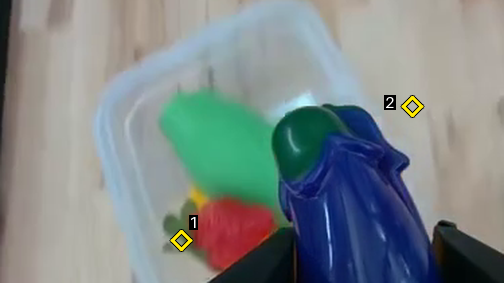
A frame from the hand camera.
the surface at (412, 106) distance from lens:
9 in.
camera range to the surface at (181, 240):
7 in.
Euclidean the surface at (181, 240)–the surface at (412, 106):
5 in.
